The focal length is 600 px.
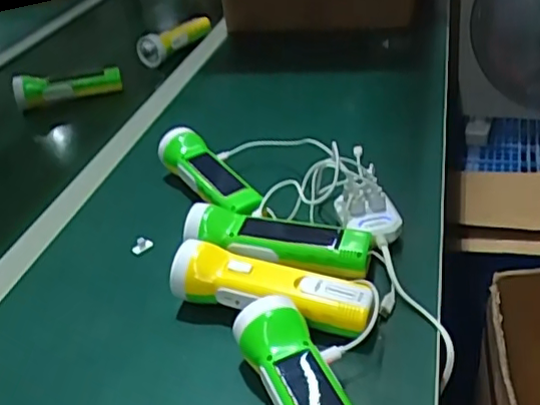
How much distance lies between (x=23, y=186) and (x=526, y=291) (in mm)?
829

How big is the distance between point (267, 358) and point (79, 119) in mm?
703

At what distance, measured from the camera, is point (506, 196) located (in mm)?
1078

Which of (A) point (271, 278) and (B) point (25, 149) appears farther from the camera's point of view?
(B) point (25, 149)

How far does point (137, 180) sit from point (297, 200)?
249mm

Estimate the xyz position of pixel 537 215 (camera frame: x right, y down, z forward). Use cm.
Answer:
(47.7, 2.2, 108.1)

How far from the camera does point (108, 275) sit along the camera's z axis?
1.905 feet

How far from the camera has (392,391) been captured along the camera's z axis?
0.440m

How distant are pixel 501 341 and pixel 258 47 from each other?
2.075 ft

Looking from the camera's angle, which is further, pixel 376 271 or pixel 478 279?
pixel 478 279

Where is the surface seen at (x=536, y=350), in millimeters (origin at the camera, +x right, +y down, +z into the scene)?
(405, 224, 921)

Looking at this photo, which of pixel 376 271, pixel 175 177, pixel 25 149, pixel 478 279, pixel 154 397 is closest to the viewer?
pixel 154 397

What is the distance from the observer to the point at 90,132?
1.018 m

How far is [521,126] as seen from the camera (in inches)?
45.92

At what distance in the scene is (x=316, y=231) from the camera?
52.7 centimetres

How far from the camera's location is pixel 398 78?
35.03 inches

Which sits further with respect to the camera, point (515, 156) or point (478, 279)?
point (515, 156)

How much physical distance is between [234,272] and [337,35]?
510 mm

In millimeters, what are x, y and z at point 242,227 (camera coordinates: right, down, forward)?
(-24, 22, 541)

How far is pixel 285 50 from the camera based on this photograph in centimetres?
102.8

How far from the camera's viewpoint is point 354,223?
21.98 inches

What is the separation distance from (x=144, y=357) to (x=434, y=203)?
1.898ft

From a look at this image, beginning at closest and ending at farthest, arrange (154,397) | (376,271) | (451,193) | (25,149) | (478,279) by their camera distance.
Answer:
(154,397) < (376,271) < (478,279) < (25,149) < (451,193)
